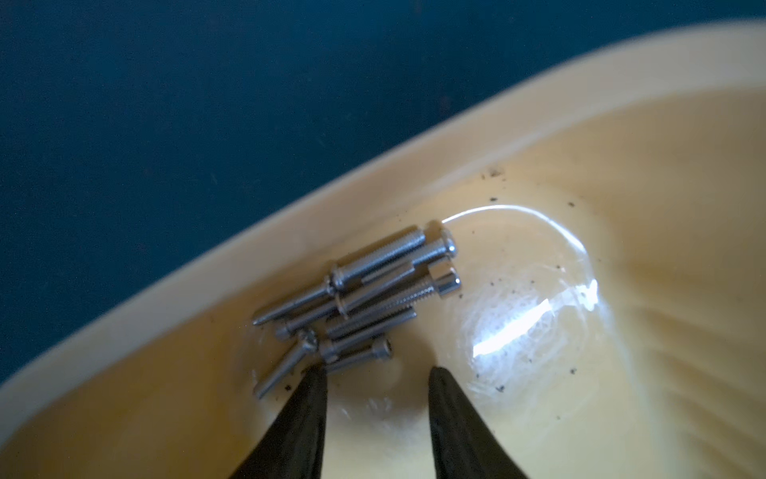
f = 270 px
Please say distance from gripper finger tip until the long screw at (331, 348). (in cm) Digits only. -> 2.1
